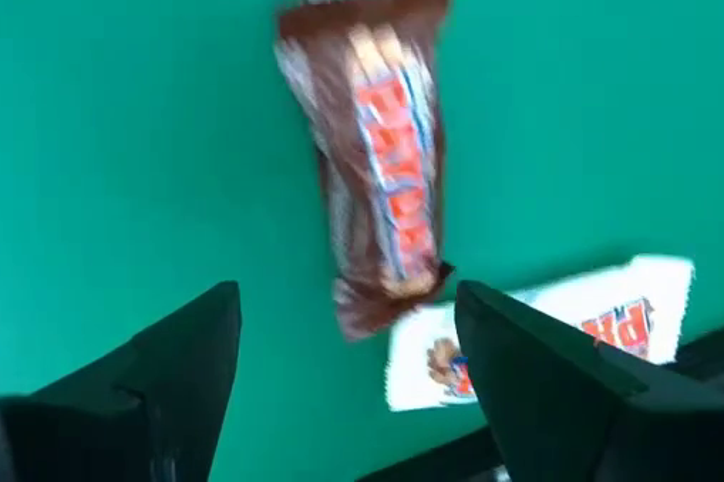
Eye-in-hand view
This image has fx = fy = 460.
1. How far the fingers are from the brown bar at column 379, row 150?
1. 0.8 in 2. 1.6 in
2.
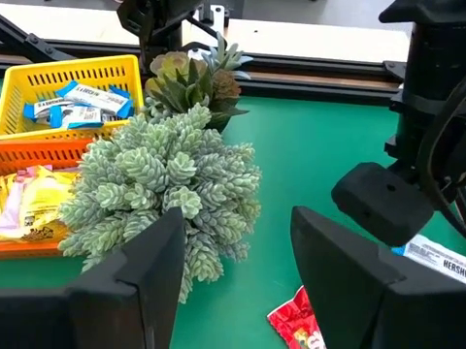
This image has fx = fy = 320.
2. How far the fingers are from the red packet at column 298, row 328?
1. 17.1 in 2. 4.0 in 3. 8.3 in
3.
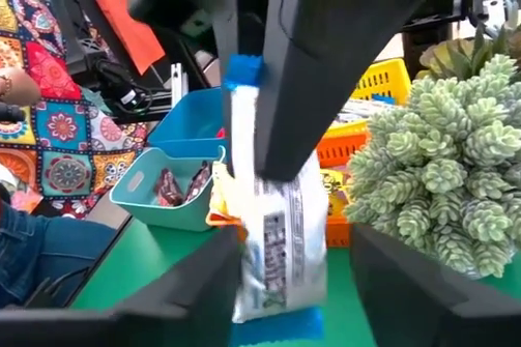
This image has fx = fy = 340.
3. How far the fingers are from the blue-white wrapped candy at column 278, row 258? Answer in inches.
0.4 in.
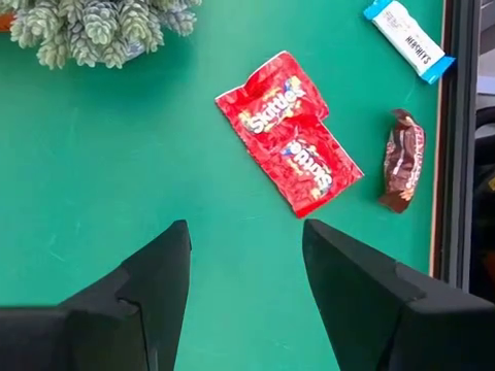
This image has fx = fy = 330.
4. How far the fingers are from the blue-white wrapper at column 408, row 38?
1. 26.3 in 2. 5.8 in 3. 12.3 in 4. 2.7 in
3.
